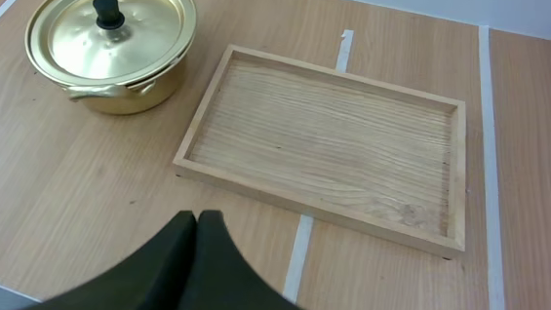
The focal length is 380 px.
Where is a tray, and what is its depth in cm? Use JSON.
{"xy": [327, 135], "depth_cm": 38.8}
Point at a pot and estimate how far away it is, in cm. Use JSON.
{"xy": [137, 47], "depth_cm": 36.4}
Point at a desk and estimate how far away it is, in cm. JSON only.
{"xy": [45, 178], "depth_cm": 37.2}
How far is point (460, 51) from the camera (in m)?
0.460
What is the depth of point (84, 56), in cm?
36.1
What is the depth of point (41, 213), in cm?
35.3
